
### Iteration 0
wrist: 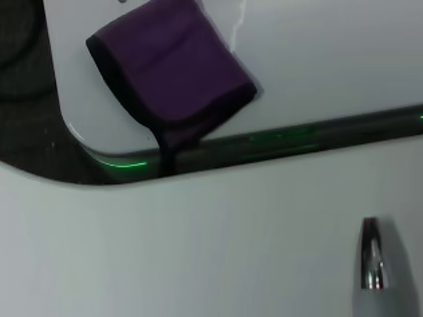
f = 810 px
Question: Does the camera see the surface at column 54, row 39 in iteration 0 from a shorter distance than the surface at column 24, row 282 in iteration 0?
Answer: No.

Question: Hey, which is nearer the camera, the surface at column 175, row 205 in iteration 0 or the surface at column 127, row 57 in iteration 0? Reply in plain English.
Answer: Depth-wise, of the surface at column 175, row 205 in iteration 0 and the surface at column 127, row 57 in iteration 0, the nearer is the surface at column 175, row 205 in iteration 0.


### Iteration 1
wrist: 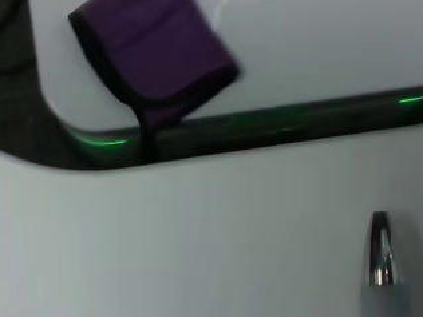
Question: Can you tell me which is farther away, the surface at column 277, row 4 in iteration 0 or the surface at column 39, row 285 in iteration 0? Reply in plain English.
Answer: Depth comparison of the surface at column 277, row 4 in iteration 0 and the surface at column 39, row 285 in iteration 0: the farther is the surface at column 277, row 4 in iteration 0.

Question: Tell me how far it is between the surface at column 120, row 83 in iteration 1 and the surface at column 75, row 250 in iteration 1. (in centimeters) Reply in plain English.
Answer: In the real scene, the surface at column 120, row 83 in iteration 1 and the surface at column 75, row 250 in iteration 1 are separated by 50.0 centimetres, point to point.


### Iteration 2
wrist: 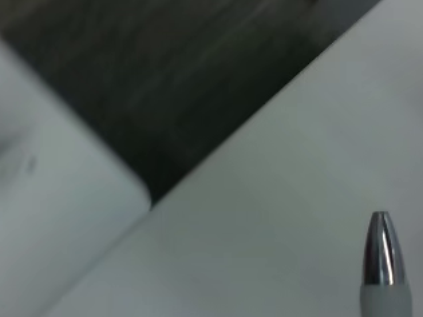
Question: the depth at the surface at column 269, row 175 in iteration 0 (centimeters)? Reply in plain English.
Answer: Judging by eye, the surface at column 269, row 175 in iteration 0 is 19.4 centimetres from the camera.

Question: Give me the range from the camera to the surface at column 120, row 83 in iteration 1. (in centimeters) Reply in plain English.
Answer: The estimated depth of the surface at column 120, row 83 in iteration 1 from the camera is 68.0 centimetres.


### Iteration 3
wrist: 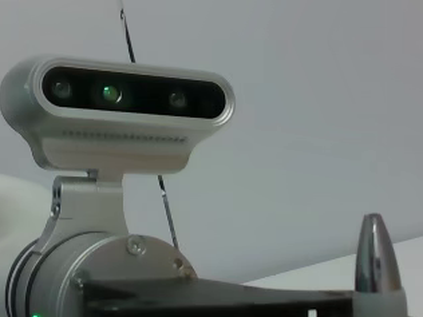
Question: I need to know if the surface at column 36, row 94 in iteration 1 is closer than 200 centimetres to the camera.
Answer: Yes.

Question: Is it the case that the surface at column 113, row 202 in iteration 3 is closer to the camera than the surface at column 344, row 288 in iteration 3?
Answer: Yes.

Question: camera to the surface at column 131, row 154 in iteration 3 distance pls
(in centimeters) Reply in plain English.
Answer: From where the picture was taken, the surface at column 131, row 154 in iteration 3 is about 33.9 centimetres away.

